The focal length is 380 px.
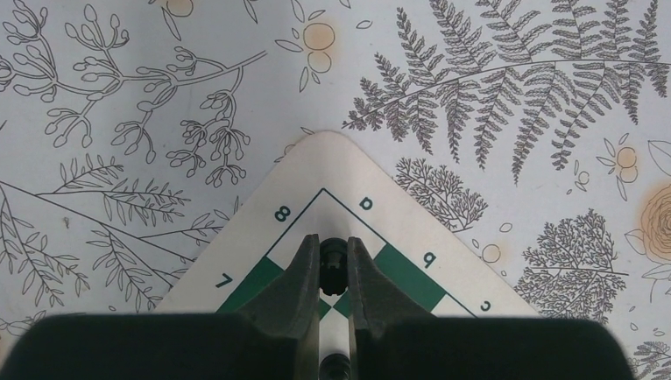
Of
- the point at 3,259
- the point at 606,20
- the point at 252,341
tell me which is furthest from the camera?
the point at 606,20

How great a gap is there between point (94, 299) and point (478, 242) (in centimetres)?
16.4

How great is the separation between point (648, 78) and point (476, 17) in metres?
0.09

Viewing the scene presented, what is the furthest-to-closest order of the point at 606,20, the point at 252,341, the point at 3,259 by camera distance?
the point at 606,20
the point at 3,259
the point at 252,341

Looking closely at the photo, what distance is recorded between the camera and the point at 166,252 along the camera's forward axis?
0.15 m

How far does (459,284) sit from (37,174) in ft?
0.58

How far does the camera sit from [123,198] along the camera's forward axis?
0.15m

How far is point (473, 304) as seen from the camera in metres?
0.17

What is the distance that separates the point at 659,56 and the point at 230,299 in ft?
0.74

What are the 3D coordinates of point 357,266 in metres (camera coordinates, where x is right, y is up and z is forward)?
(0.006, -0.022, 0.107)

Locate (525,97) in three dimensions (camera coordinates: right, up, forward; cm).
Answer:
(8.5, 4.1, 16.7)

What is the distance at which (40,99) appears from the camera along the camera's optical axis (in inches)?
5.58

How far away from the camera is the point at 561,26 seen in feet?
0.55

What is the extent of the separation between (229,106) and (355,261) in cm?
8.2

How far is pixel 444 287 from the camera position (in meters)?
0.17

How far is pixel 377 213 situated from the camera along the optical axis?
0.16 meters

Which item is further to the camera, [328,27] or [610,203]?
[610,203]

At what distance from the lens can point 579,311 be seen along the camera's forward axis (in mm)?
180

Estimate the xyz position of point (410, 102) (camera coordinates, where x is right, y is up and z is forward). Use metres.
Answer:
(0.032, 0.037, 0.160)

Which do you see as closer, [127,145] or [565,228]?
[127,145]

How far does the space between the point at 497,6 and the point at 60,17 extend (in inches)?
6.85

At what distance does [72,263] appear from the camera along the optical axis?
5.82 inches

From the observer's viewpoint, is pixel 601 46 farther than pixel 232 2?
Yes
